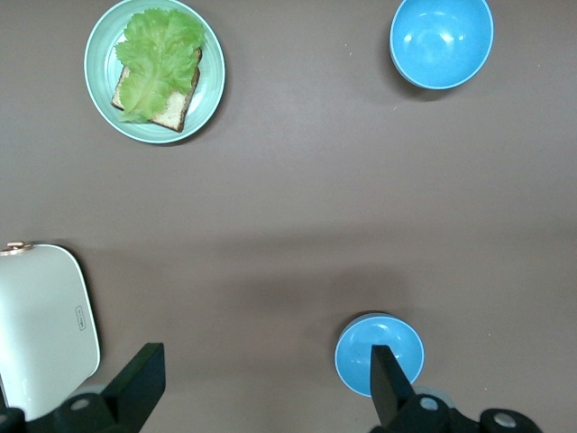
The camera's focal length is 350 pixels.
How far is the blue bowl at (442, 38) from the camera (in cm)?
44.6
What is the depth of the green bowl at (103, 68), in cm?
49.6
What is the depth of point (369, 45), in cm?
49.7
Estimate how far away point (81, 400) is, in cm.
10.4
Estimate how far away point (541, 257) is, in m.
0.544
